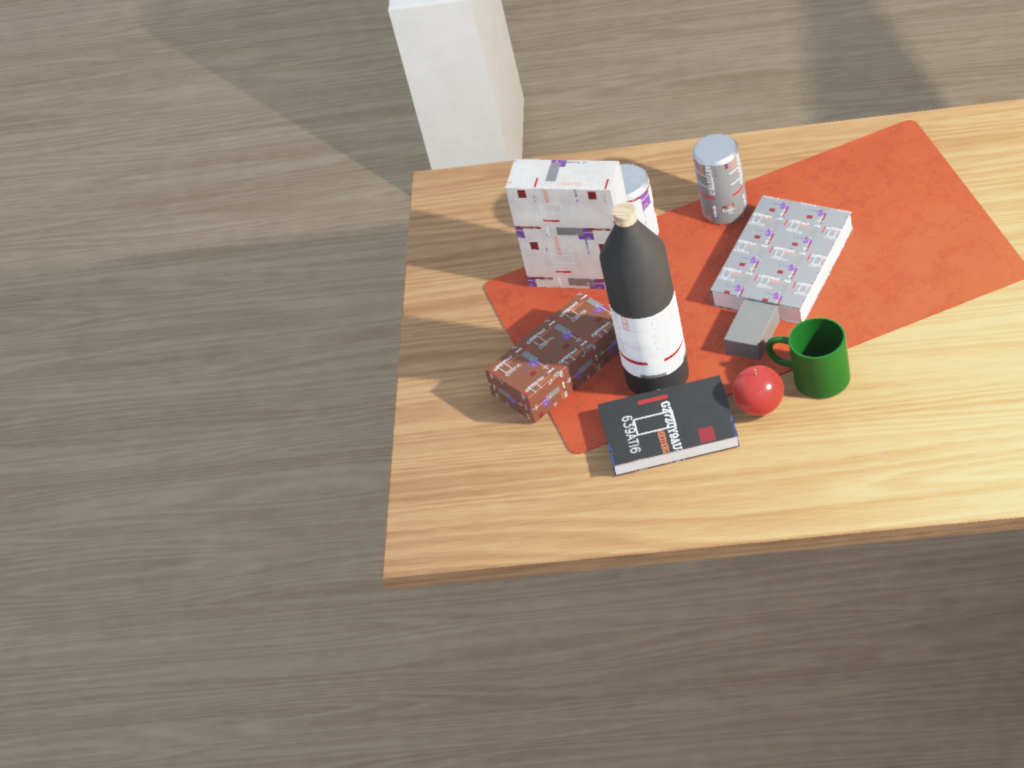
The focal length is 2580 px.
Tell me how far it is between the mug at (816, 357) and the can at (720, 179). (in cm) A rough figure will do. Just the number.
37
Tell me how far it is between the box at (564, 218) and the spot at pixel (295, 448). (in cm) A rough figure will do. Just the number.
133
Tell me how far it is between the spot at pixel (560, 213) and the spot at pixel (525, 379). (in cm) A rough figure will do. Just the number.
25
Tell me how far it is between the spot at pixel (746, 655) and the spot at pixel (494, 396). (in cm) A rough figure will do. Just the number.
92
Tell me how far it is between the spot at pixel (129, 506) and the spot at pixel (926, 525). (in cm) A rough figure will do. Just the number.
191
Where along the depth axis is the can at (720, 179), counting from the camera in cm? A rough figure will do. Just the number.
365
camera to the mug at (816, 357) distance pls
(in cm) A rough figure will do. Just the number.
340
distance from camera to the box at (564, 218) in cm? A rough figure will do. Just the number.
358
